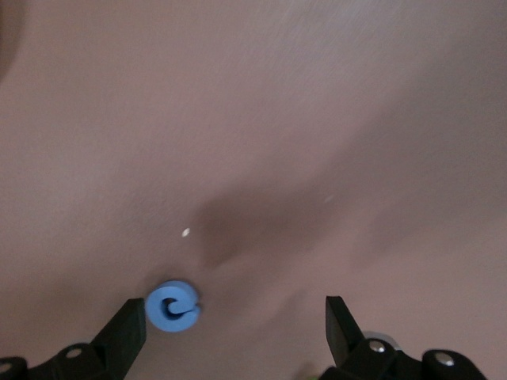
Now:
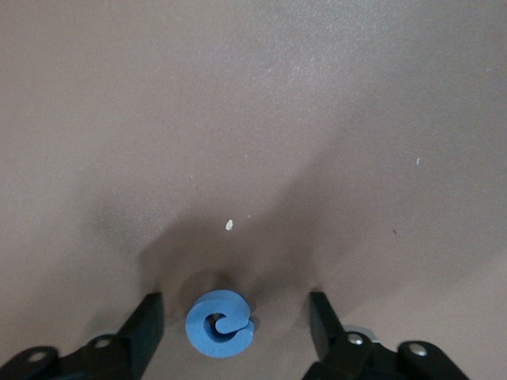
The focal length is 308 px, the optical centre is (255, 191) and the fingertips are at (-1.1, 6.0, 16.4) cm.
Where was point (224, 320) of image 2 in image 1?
[175, 304]
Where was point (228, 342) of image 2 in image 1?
[178, 320]
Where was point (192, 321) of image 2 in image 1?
[151, 302]
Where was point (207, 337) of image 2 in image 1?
[161, 315]
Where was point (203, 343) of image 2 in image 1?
[159, 319]
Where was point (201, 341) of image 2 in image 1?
[157, 318]
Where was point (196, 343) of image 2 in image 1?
[153, 319]
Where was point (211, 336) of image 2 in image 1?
[164, 315]
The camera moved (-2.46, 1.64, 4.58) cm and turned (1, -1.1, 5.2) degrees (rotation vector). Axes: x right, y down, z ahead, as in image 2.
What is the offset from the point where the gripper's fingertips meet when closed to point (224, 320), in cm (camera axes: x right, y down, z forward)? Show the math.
Same point in image 1: (175, 304)
Lens distortion: small
Without the rotation = (175, 304) rotated by (-1, 1.1, -5.2) degrees = (192, 316)
Disparity in x = 192 − 224 = -32 px
Pixels from centre = 192 − 255 = -63 px
Depth = (focal length × move right − pixels from centre × move ahead) / disparity = (308 × (-2.46) − (-63) × 4.58) / (-32) = (-757.68 − (-288.54)) / (-32) = -469.14 / (-32) = 14.7 cm
Right of the camera = (x − centre x) × depth / focal length = (224 − 255) × 14.7 / 308 = -1.5 cm
Down from the camera = (y − centre y) × depth / focal length = (320 − 191) × 14.7 / 308 = 6.2 cm
Offset = (right, down, depth) − fingertips = (-1.5, 6.2, 14.7) − (-1.1, 6.0, 16.4) = (-0.4, 0.2, -1.7) cm
If I closed now, would that point be between the fingertips? yes
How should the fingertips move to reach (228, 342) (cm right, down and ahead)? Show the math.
Same point in image 1: (178, 320)
Lens distortion: small
Without the rotation = (178, 320) rotated by (-1, 1.1, -5.2) degrees = (196, 332)
Disparity in x = 196 − 228 = -32 px
Pixels from centre = 196 − 255 = -59 px
Depth = (focal length × move right − pixels from centre × move ahead) / disparity = (308 × (-2.46) − (-59) × 4.58) / (-32) = (-757.68 − (-270.22)) / (-32) = -487.46 / (-32) = 15.2 cm
Right of the camera = (x − centre x) × depth / focal length = (228 − 255) × 15.2 / 308 = -1.3 cm
Down from the camera = (y − centre y) × depth / focal length = (342 − 191) × 15.2 / 308 = 7.5 cm
Offset = (right, down, depth) − fingertips = (-1.3, 7.5, 15.2) − (-1.1, 6.0, 16.4) = (-0.2, 1.5, -1.2) cm
If I closed now, would that point be between the fingertips? maybe
